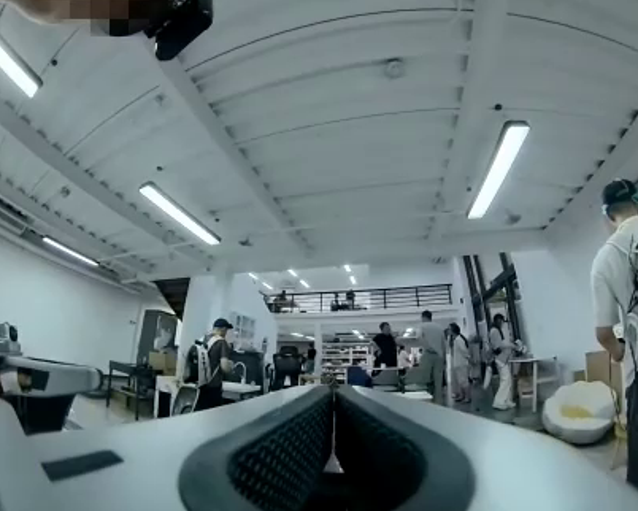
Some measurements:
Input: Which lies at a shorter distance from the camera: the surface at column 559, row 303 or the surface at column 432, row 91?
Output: The surface at column 432, row 91.
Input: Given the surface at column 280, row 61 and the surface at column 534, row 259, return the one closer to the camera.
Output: The surface at column 280, row 61.
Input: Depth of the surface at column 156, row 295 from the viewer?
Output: Approximately 4.88 m.
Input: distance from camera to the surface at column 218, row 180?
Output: Approximately 2.40 m.
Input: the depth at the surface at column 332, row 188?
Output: Approximately 2.50 m.
